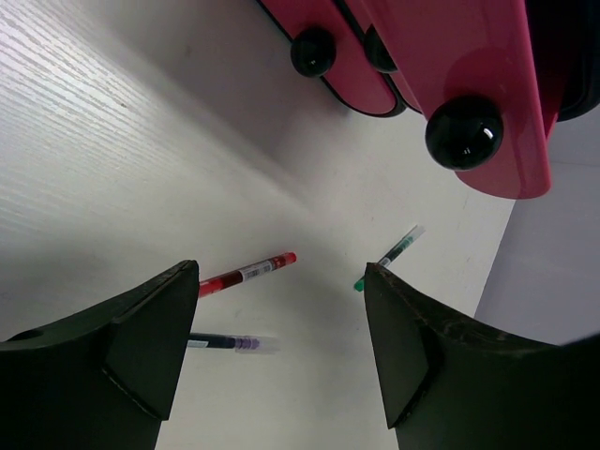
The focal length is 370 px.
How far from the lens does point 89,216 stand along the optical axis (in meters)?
0.201

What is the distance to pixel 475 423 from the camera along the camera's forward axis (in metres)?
0.063

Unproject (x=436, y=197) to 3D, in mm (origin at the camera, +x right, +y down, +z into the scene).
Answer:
(199, -43, 510)

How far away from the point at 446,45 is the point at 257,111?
156 millimetres

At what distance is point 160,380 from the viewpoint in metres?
0.109

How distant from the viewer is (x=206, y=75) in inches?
9.07

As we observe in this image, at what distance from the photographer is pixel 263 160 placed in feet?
0.913

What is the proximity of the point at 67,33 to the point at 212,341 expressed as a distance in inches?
8.38

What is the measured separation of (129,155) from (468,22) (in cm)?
17.7

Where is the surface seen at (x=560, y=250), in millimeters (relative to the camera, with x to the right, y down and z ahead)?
(565, 47, 769)

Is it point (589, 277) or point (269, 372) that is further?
point (589, 277)

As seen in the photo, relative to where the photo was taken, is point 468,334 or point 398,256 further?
point 398,256

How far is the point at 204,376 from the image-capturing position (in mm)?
285

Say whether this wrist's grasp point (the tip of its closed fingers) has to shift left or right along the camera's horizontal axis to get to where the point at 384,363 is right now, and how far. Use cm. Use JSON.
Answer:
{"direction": "right", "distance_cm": 3.4}

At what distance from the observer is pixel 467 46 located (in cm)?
12.8

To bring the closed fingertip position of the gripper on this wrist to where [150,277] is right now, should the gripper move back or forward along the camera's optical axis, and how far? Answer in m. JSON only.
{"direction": "forward", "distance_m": 0.085}

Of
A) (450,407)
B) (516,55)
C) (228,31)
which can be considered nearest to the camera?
(450,407)

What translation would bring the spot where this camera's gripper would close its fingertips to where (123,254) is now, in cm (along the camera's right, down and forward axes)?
(-9.6, -0.1, 6.9)

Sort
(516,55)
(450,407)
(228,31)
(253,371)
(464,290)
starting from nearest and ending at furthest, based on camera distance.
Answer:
1. (450,407)
2. (516,55)
3. (228,31)
4. (253,371)
5. (464,290)

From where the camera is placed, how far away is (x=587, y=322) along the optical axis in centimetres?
70.0

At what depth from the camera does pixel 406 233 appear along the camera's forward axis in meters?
0.471

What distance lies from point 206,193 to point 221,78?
0.249 ft

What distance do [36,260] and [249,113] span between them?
0.159 meters

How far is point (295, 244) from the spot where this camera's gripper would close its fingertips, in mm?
176

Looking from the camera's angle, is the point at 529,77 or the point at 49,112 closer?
the point at 529,77

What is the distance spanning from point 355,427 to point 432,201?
0.324 metres

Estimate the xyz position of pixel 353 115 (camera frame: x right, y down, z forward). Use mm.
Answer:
(57, -105, 343)
